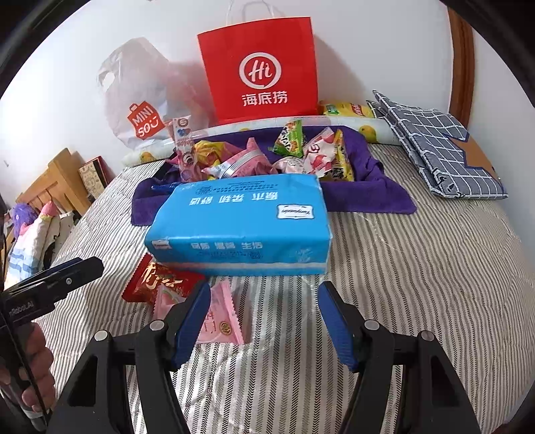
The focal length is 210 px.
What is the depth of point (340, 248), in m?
0.195
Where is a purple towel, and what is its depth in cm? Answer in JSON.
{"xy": [372, 192], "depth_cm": 20.5}
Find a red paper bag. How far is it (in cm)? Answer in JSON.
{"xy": [260, 65], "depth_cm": 31.0}
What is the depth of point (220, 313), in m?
0.145
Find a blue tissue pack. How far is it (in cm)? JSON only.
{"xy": [264, 225], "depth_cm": 14.9}
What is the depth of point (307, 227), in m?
0.143
